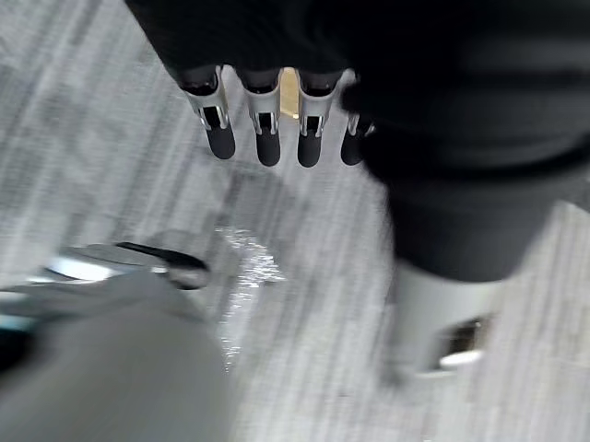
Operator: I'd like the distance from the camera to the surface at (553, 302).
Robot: 34.9 in
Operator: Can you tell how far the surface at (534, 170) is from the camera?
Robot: 3.0 in
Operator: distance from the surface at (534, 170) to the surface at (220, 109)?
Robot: 4.9 in
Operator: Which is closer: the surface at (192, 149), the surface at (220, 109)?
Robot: the surface at (220, 109)
